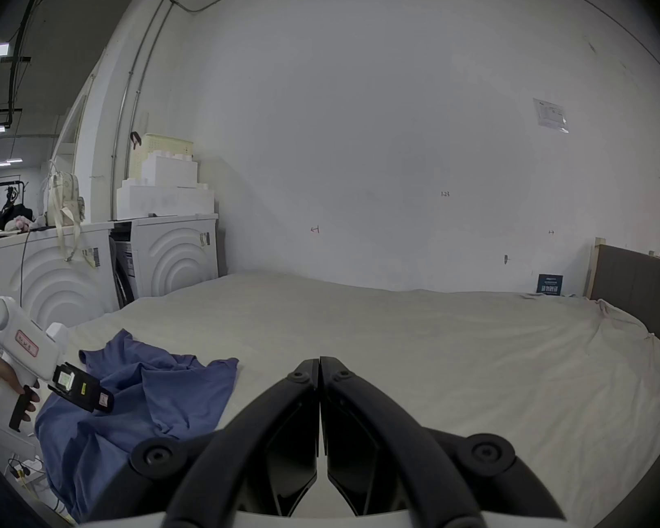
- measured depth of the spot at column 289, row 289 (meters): 1.01
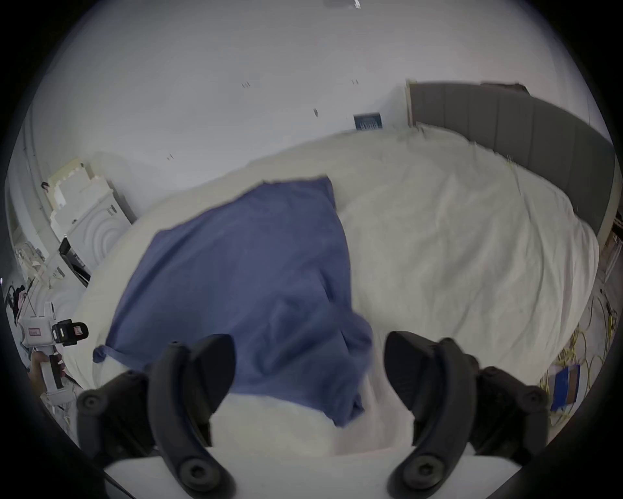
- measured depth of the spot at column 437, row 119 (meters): 0.62
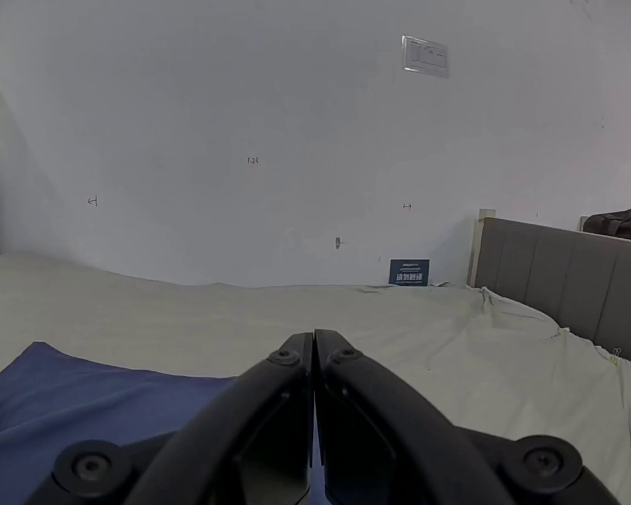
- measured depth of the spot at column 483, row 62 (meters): 1.13
